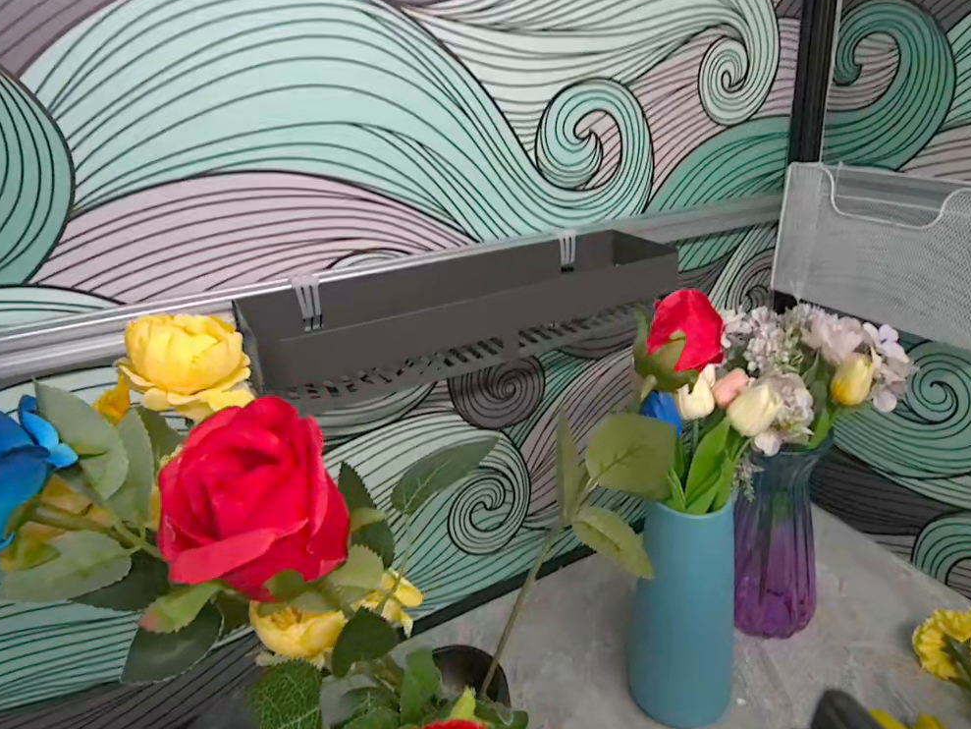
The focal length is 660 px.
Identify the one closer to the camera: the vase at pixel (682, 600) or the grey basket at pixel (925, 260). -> the vase
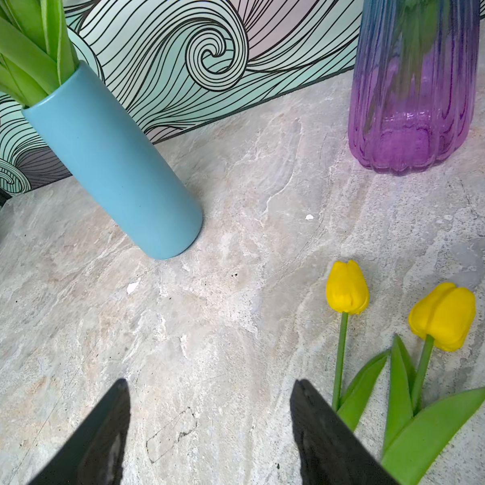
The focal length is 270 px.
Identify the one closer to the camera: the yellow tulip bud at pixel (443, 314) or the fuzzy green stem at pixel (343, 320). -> the yellow tulip bud
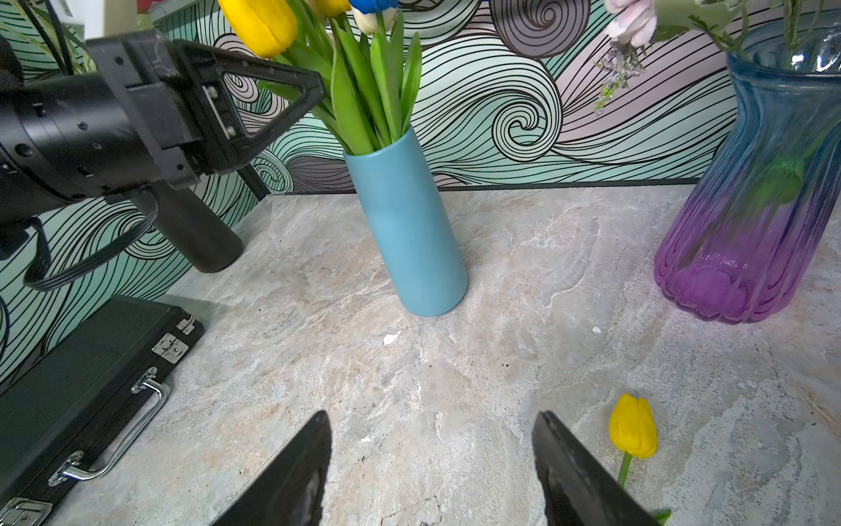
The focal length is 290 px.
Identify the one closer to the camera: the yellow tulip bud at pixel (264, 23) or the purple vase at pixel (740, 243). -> the yellow tulip bud
